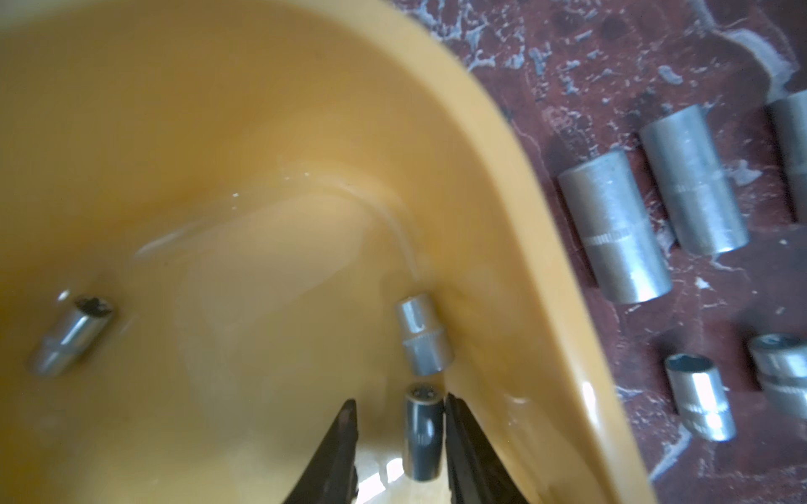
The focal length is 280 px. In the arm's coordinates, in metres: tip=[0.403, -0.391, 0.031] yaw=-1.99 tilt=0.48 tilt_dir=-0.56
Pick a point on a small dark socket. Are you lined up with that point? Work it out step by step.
Small dark socket: pixel (420, 437)
Going straight down, the gripper lands at: (403, 410)
Gap right in the image: about 0.005 m
Gap up in the image: about -0.003 m
Image right, in the arm's axes = (cos(yaw), sin(yaw)) = (cos(-1.99), sin(-1.99)) = (-0.407, -0.913)
Image up, in the arm's axes = (-sin(yaw), cos(yaw)) = (0.913, -0.407)
Move = gap right * image right + gap up * image up = 0.005 * (-0.407, -0.913) + (-0.003) * (0.913, -0.407) = (-0.005, -0.003) m
New position = tip + move = (0.403, -0.391) + (-0.005, -0.003) = (0.398, -0.394) m
Length of the move = sqrt((-0.005)^2 + (-0.003)^2) = 0.006 m
Lined up (within 0.02 m)? 0.006 < 0.02, so yes
